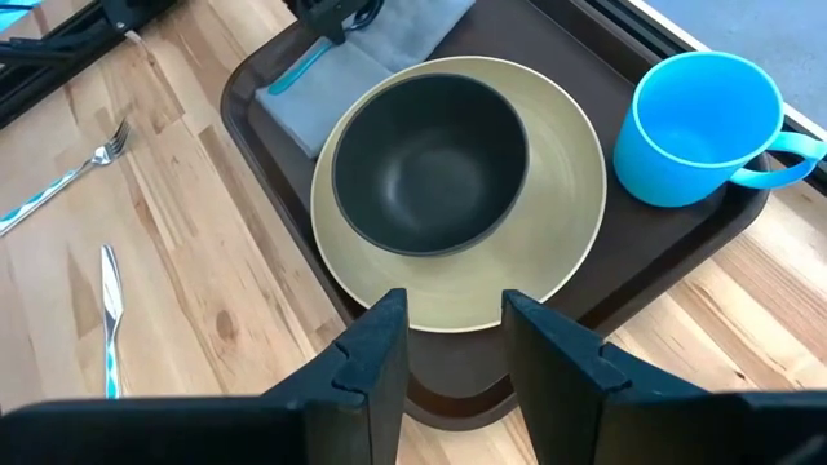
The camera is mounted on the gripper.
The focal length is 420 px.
[request] A puck slides from the blue cup horizontally toward the right border of the image. Will it go over the image's central vertical line?
[reply] no
[request] Would cropping away the left half of this picture keep the blue cup in view?
[reply] yes
